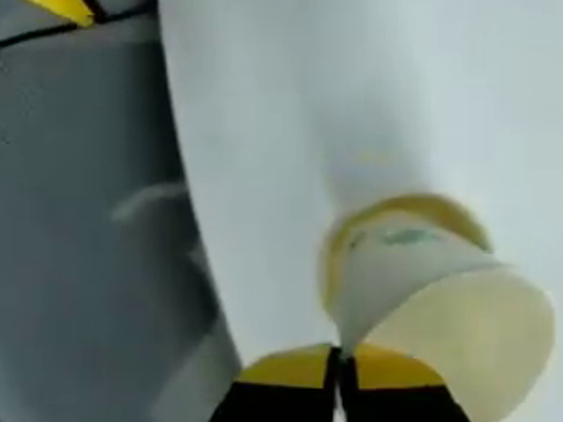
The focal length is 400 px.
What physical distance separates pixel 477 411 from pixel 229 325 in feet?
0.658

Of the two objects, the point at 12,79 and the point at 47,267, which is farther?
the point at 47,267

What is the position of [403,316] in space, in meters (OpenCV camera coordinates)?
(0.030, 0.027, 0.094)

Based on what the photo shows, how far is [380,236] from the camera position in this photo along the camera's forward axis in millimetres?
143

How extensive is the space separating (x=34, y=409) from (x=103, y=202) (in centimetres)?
15.6

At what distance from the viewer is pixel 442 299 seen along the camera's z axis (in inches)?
3.64

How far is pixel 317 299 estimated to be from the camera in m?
0.260

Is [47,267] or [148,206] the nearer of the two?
[47,267]

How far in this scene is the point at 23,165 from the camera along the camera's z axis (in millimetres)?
208

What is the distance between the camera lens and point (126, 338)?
0.273m

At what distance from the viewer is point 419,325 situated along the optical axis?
95 mm

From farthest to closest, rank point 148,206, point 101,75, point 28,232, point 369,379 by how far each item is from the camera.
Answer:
point 148,206 → point 101,75 → point 28,232 → point 369,379

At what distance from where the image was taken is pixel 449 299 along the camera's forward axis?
93 mm

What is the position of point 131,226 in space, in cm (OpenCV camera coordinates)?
(-11.0, 1.3, 27.7)

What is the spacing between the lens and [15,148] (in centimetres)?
20.2

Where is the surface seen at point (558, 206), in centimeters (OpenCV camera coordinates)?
(18.0, 0.1, 21.5)

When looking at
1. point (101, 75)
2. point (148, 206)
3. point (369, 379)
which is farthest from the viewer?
point (148, 206)

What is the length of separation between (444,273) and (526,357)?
0.048m

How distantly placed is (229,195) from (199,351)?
0.502 feet

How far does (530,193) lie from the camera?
8.56 inches

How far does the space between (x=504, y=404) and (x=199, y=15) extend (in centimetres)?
27.1

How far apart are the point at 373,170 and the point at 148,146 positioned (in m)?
0.162
